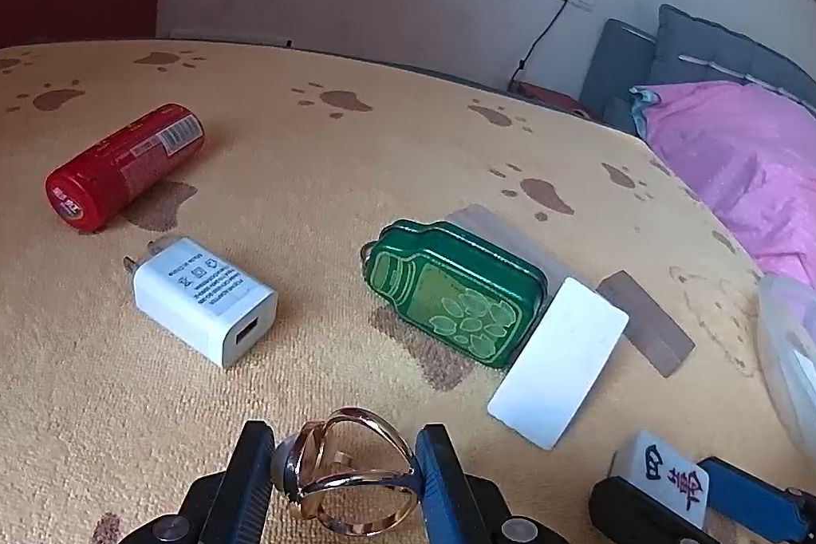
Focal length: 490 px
To push the white USB charger off the nearer of the photo's left and right edges, which side of it do I poke, left or right?
=> right
If you swept your gaze across the photo from one side edge to the other, which edge, right or left, should you start from to reach the white USB charger as early as possible?
=> left
